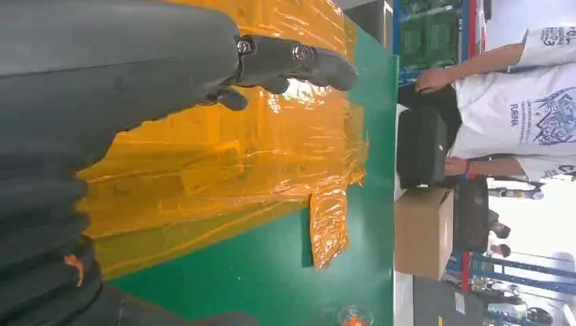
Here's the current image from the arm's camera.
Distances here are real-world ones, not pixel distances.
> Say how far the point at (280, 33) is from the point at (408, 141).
591mm
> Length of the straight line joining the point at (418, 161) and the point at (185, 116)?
736mm
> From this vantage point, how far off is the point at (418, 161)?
836mm
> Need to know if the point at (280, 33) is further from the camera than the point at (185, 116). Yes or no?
yes
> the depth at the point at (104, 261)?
218mm
